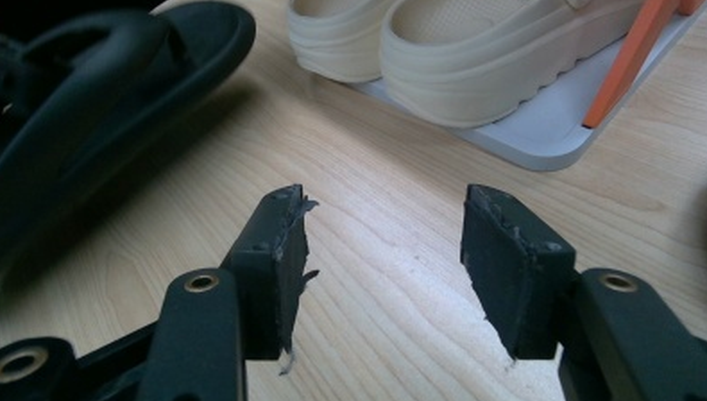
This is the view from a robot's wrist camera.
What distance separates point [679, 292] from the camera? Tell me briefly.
16.1 cm, roughly.

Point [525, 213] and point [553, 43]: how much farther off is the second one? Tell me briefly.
Looks like 11.9 cm.

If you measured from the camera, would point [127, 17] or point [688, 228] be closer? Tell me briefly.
Point [688, 228], it seems.

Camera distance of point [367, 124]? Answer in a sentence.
The depth is 26.6 cm.

